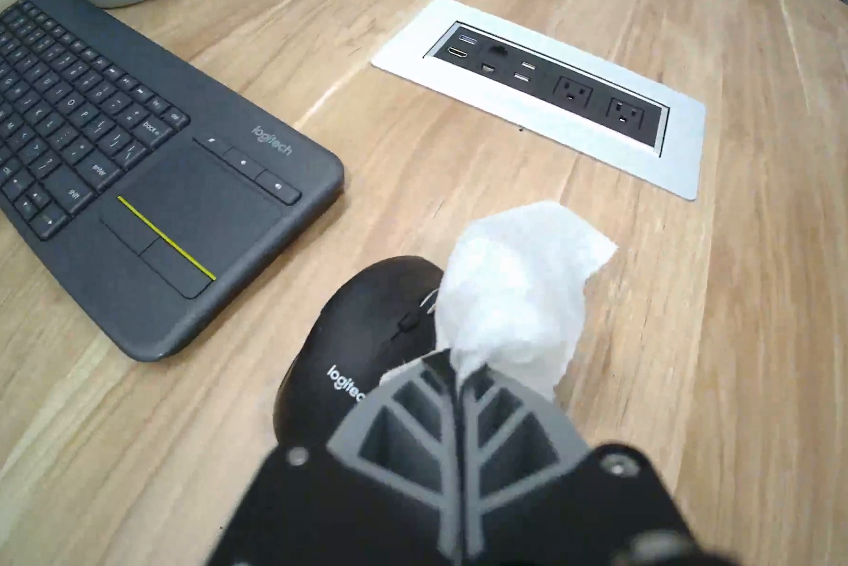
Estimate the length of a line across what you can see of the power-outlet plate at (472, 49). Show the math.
Physical size: about 17.9 cm
Edges: (446, 38), (660, 127)
Apparent size = sqrt((660 - 446)^2 + (127 - 38)^2) = 232 px
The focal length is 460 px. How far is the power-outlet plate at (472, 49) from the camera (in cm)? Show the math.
Depth = focal length * physical size / apparent size = 460 * 17.9 / 232 = 35.5 cm
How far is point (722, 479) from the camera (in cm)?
20.0
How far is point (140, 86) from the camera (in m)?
0.255
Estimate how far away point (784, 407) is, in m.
0.225
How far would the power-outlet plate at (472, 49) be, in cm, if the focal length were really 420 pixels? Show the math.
Depth = focal length * physical size / apparent size = 420 * 17.9 / 232 = 32.4 cm
